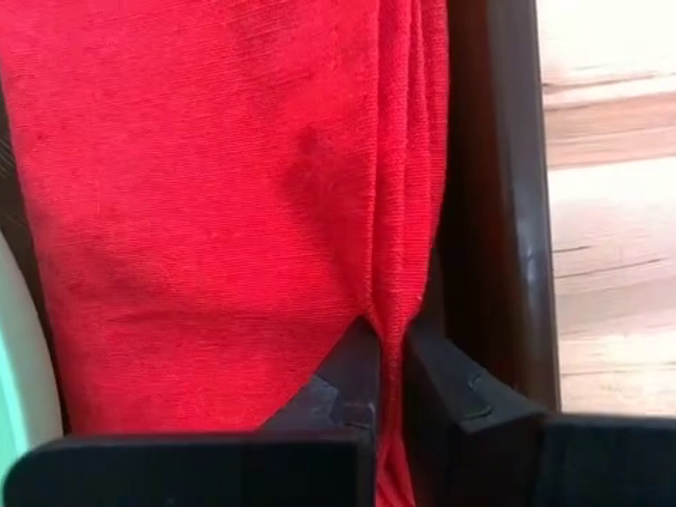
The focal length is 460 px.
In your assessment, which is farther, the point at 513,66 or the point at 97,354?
the point at 97,354

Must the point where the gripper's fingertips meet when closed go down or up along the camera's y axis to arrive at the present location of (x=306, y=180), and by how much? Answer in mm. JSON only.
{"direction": "up", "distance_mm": 37}

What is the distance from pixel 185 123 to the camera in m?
0.12

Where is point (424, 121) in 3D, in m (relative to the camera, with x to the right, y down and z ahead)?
(0.019, -0.029, 0.102)

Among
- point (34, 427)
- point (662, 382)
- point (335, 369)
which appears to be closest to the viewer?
point (335, 369)

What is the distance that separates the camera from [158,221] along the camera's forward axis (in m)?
0.12

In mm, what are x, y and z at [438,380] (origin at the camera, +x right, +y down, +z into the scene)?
(16, 20, 70)

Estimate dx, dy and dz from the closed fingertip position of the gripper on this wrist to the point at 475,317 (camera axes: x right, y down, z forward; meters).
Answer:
(0.023, -0.004, 0.001)

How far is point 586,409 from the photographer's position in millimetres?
121

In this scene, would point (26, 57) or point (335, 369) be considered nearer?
point (335, 369)

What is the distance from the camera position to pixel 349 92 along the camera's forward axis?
0.10 m

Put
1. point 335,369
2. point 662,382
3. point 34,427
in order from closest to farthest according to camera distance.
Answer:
point 335,369, point 34,427, point 662,382

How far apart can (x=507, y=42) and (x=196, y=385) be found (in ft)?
0.37

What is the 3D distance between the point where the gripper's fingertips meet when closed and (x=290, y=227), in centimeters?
3.4

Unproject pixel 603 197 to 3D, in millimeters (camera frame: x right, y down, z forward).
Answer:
(67, -14, 115)

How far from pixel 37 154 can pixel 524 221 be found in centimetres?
12.2

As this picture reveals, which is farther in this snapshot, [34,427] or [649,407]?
[649,407]

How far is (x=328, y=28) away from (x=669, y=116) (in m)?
0.09

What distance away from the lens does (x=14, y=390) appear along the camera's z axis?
0.09 metres

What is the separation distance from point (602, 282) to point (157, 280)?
11.6cm

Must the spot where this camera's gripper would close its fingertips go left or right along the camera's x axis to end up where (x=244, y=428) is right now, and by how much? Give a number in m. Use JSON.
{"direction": "left", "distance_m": 0.036}

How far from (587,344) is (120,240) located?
12.6 cm

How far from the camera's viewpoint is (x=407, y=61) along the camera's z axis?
0.10 metres

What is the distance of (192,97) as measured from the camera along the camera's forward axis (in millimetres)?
114

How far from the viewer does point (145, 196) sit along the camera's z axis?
118mm

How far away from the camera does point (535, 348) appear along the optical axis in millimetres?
100

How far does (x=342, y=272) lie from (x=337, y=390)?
0.154ft
